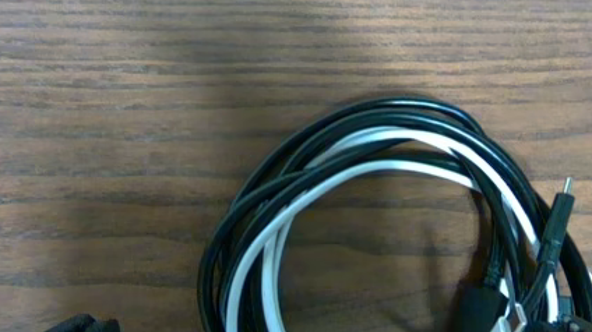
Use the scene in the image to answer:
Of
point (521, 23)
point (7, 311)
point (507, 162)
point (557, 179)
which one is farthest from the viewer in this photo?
point (521, 23)

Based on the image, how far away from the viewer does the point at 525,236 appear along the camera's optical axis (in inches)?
6.10

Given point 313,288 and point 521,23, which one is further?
point 521,23

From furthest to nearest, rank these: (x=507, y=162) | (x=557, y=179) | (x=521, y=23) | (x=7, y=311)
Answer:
(x=521, y=23) → (x=557, y=179) → (x=507, y=162) → (x=7, y=311)

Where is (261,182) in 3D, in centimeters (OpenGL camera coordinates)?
(-1.2, -0.6, -16.1)

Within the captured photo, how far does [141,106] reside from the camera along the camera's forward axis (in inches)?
6.54

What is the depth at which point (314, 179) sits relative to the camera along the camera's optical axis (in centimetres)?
14.5

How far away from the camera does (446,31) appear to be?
19.8cm

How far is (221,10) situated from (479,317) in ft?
0.491

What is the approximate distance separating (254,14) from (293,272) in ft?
0.340

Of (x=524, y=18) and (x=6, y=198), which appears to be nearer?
(x=6, y=198)

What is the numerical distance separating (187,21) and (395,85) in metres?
0.086

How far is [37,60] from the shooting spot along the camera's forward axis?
0.166 m

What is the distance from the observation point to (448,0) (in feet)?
0.672

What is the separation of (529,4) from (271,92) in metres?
0.136

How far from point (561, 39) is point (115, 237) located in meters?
0.210

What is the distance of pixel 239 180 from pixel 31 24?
3.69 inches

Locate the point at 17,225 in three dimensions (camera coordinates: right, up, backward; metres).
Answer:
(-0.087, -0.019, -0.147)

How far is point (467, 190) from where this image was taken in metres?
0.174

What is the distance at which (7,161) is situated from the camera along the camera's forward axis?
0.153 meters

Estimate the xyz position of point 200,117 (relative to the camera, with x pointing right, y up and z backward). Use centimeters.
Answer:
(-3.4, 1.7, -16.8)

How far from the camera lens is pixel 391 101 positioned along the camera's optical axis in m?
0.171

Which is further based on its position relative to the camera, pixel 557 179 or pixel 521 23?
pixel 521 23
